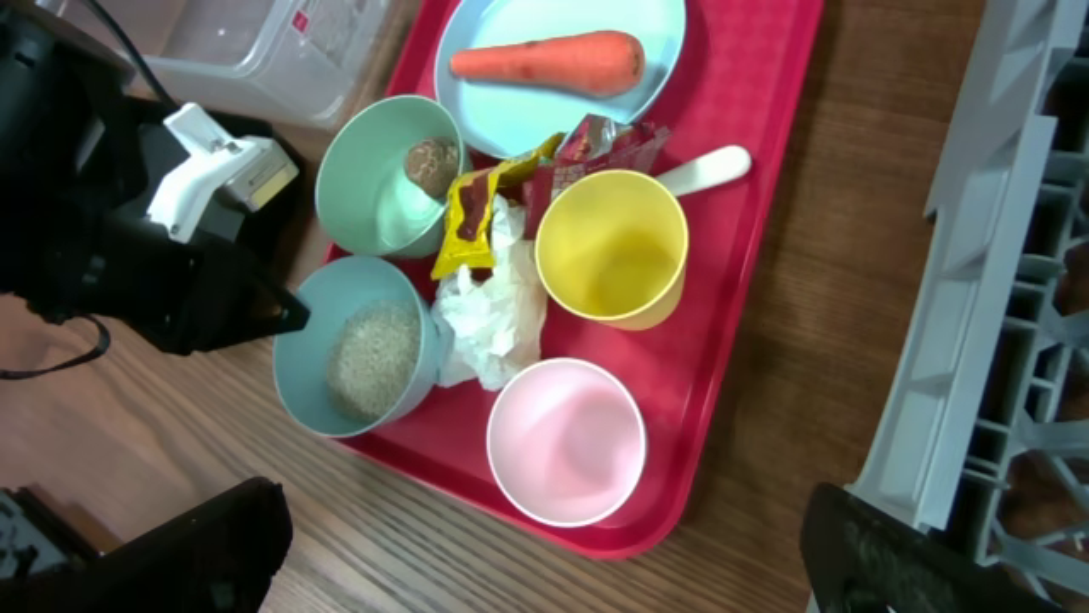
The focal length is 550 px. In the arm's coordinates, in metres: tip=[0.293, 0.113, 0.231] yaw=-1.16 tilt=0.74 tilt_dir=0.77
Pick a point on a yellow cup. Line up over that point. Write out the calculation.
Yellow cup: pixel (615, 227)
Spot straight below the gripper: (667, 467)
Error right in the picture ≈ -0.019 m
Error up in the picture ≈ 0.132 m
Picture right, in the arm's axes = (cos(yaw), sin(yaw)) = (cos(-1.16), sin(-1.16)) = (0.399, -0.917)
Picture up, in the arm's axes = (-sin(yaw), cos(yaw)) = (0.917, 0.399)
Move = error right × picture right + error up × picture up = -0.019 × (0.399, -0.917) + 0.132 × (0.917, 0.399) = (0.113, 0.070) m
Target = tip + move = (0.293, 0.113) + (0.113, 0.070) = (0.406, 0.183) m
Distance to move = √(0.113² + 0.070²) = 0.133 m
Already lined up (within 0.02 m)? 0.133 ≥ 0.02, so no
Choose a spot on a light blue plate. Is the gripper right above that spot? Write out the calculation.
Light blue plate: pixel (507, 116)
Spot straight below the gripper: (667, 467)
Error right in the picture ≈ -0.104 m
Error up in the picture ≈ 0.247 m
Picture right, in the arm's axes = (cos(yaw), sin(yaw)) = (cos(-1.16), sin(-1.16)) = (0.399, -0.917)
Picture up, in the arm's axes = (-sin(yaw), cos(yaw)) = (0.917, 0.399)
Move = error right × picture right + error up × picture up = -0.104 × (0.399, -0.917) + 0.247 × (0.917, 0.399) = (0.185, 0.194) m
Target = tip + move = (0.293, 0.113) + (0.185, 0.194) = (0.478, 0.307) m
Distance to move = √(0.185² + 0.194²) = 0.268 m
Lined up (within 0.02 m)? 0.268 ≥ 0.02, so no
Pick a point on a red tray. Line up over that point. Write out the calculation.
Red tray: pixel (727, 101)
Spot straight below the gripper: (667, 467)
Error right in the picture ≈ 0.049 m
Error up in the picture ≈ 0.228 m
Picture right, in the arm's axes = (cos(yaw), sin(yaw)) = (cos(-1.16), sin(-1.16)) = (0.399, -0.917)
Picture up, in the arm's axes = (-sin(yaw), cos(yaw)) = (0.917, 0.399)
Move = error right × picture right + error up × picture up = 0.049 × (0.399, -0.917) + 0.228 × (0.917, 0.399) = (0.229, 0.046) m
Target = tip + move = (0.293, 0.113) + (0.229, 0.046) = (0.522, 0.159) m
Distance to move = √(0.229² + 0.046²) = 0.234 m
Already lined up (within 0.02 m)? 0.234 ≥ 0.02, so no
